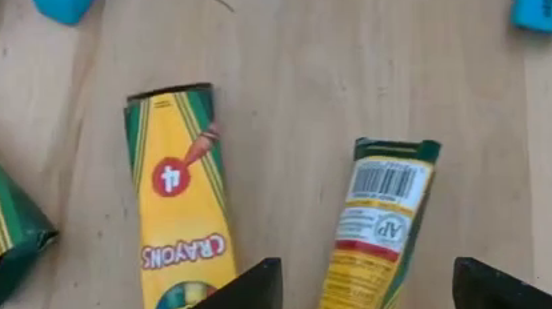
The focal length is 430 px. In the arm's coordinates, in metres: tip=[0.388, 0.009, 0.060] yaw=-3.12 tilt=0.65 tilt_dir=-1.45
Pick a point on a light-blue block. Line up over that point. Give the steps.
Light-blue block: at (544, 3)
Spot straight below the gripper: (367, 282)
Error right in the picture ≈ 0.075 m
Error up in the picture ≈ 0.113 m
Picture right, in the arm's axes = (cos(yaw), sin(yaw)) = (cos(-3.12), sin(-3.12)) = (-1.000, -0.022)
Picture up, in the arm's axes = (-sin(yaw), cos(yaw)) = (0.022, -1.000)
Move = error right * picture right + error up * picture up = 0.075 * (-1.000, -0.022) + 0.113 * (0.022, -1.000) = (-0.073, -0.115) m
Goal = tip + move = (0.388, 0.009) + (-0.073, -0.115) = (0.315, -0.106) m
Distance to move = sqrt((-0.073)^2 + (-0.115)^2) = 0.136 m
Lined up before the move (within 0.02 m)? 0.136 >= 0.02, so no
